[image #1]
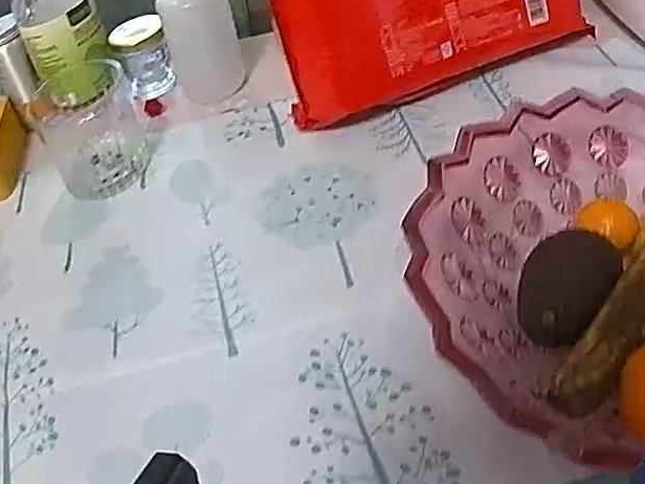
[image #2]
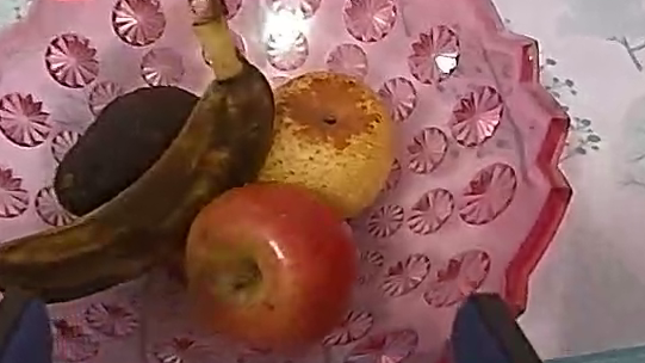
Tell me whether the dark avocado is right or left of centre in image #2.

left

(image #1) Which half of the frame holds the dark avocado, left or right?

right

